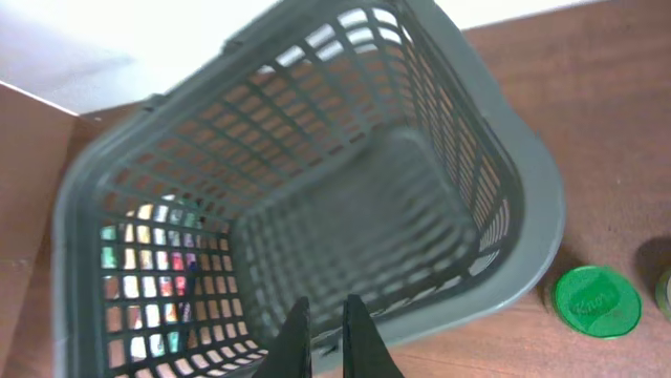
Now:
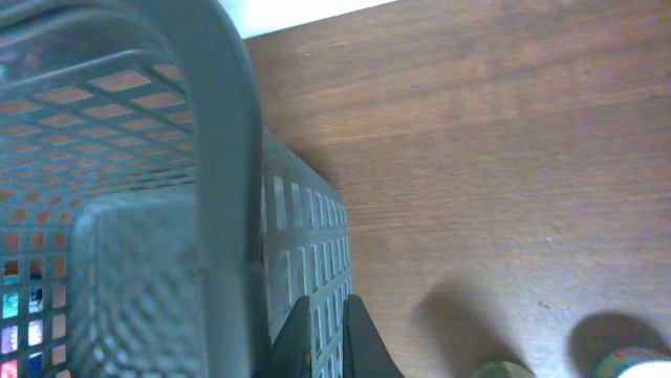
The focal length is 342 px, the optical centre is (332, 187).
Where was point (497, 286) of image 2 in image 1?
[573, 215]
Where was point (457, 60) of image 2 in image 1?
[546, 58]
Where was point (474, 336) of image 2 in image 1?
hidden
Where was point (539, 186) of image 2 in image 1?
[610, 144]
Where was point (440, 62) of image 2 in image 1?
[533, 59]
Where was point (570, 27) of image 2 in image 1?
[640, 35]
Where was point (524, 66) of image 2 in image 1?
[600, 62]
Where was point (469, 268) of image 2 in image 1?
hidden
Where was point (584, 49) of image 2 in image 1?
[651, 49]
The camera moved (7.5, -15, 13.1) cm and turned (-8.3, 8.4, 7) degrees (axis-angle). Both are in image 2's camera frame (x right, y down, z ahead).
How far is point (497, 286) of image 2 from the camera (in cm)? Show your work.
In image 1: (573, 215)
Lens distortion: small
With the camera's turn undone = (573, 215) rotated by (8.3, -8.4, -7) degrees = (504, 141)
Shift in y = 141 - 286 = -145 px
Pixels from centre = 141 - 187 = -46 px
Depth = (focal length * move down - pixels from centre * move ahead) / shift = (342 * (-15) - (-46) * 13.1) / (-145) = (-5130 - (-602.6)) / (-145) = -4527.4 / (-145) = 31.2 cm
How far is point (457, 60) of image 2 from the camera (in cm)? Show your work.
In image 1: (546, 58)
Lens distortion: small
With the camera's turn undone = (546, 58) rotated by (8.3, -8.4, -7) degrees = (474, -13)
Shift in y = -13 - 60 = -73 px
Pixels from centre = -13 - 187 = -200 px
Depth = (focal length * move down - pixels from centre * move ahead) / shift = (342 * (-15) - (-200) * 13.1) / (-73) = (-5130 - (-2620)) / (-73) = -2510 / (-73) = 34.4 cm
